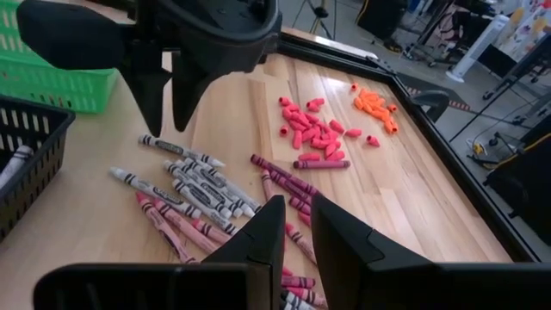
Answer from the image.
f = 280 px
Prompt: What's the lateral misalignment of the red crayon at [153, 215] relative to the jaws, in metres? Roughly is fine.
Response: left: 0.11 metres

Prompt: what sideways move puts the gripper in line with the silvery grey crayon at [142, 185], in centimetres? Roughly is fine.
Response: left: 12 centimetres

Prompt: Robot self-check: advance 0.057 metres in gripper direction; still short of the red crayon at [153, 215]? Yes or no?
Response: yes

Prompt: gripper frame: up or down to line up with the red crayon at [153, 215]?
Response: down

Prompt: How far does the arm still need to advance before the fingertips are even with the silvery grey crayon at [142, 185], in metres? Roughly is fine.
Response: 0.12 metres

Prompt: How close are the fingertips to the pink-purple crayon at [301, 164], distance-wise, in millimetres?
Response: 217 millimetres

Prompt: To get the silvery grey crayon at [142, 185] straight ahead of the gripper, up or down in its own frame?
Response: down

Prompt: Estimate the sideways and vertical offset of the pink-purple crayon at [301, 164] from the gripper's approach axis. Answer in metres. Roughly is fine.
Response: right: 0.02 metres, down: 0.07 metres

